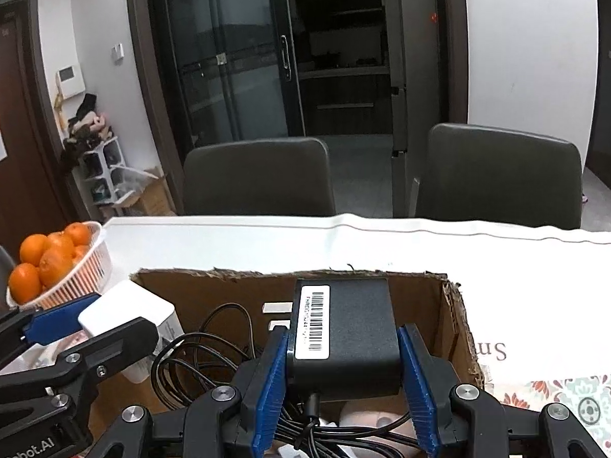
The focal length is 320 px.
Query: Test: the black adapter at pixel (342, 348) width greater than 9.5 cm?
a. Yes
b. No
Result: b. No
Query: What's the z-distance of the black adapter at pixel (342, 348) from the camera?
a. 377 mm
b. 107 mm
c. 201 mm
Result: b. 107 mm
